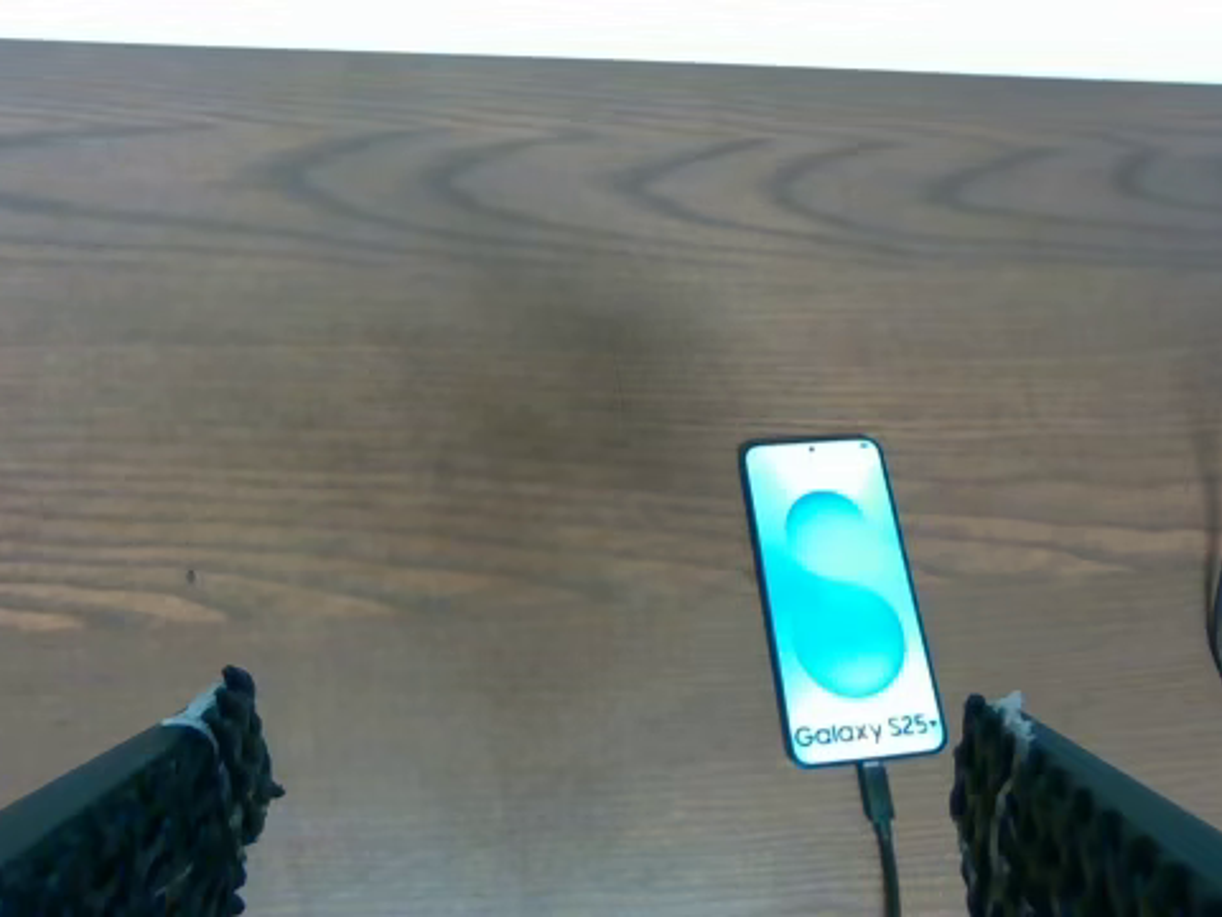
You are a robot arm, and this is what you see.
length estimate for the phone located at x=859, y=701 = 15.5 cm
grip width for the phone located at x=859, y=701 = 7.5 cm
